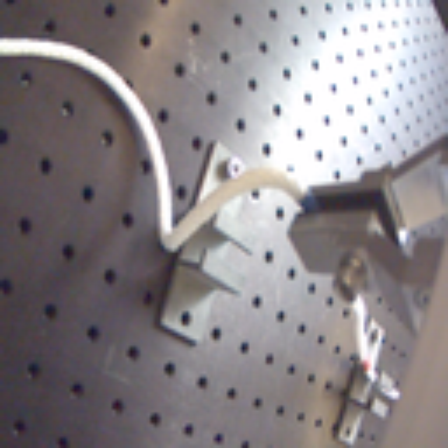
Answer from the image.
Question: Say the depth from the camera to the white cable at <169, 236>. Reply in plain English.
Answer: Estimated at 18.8 centimetres.

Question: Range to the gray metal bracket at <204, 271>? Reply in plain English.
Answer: I'd say 18.5 centimetres.

